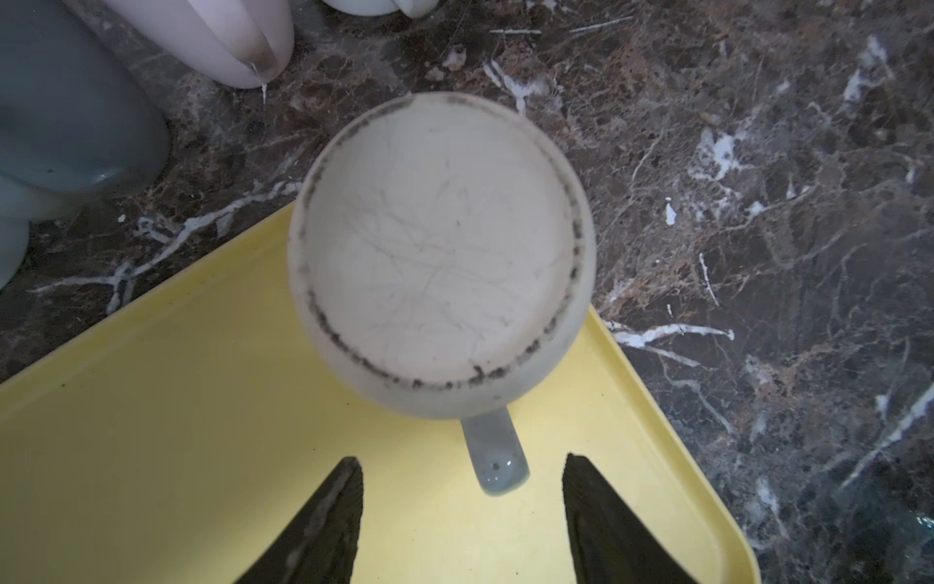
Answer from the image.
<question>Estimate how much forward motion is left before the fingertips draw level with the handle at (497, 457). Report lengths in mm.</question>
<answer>Around 12 mm</answer>
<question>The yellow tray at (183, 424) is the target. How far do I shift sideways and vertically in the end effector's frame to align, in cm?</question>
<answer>13.6 cm to the left / 3.8 cm down</answer>
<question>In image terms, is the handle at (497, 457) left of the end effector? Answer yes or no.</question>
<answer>No</answer>
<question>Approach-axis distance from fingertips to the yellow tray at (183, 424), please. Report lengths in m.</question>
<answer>Around 0.057 m</answer>
